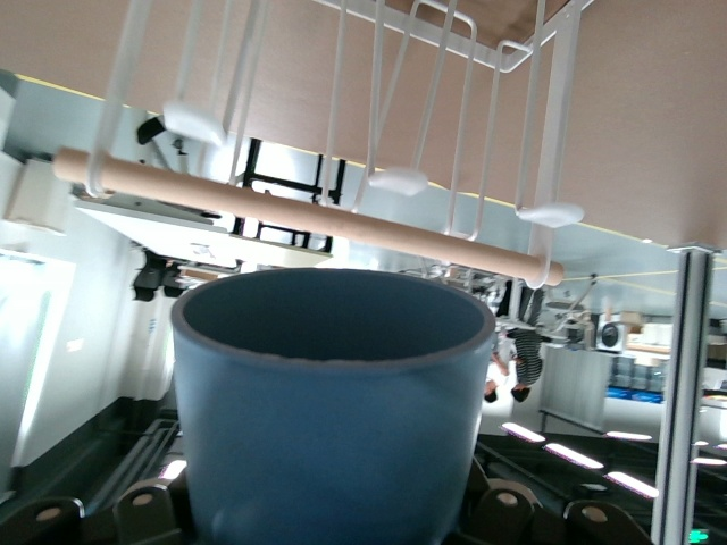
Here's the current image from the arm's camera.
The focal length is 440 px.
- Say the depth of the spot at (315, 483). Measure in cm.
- 7.9 centimeters
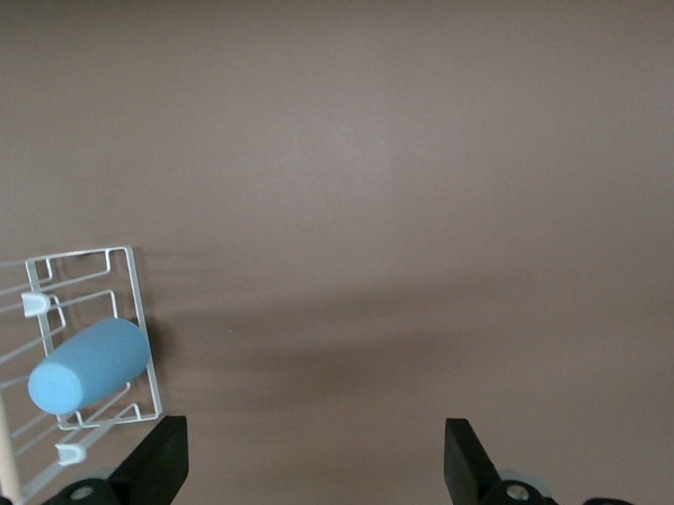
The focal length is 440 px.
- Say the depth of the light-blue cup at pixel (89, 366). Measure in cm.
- 44.6 centimeters
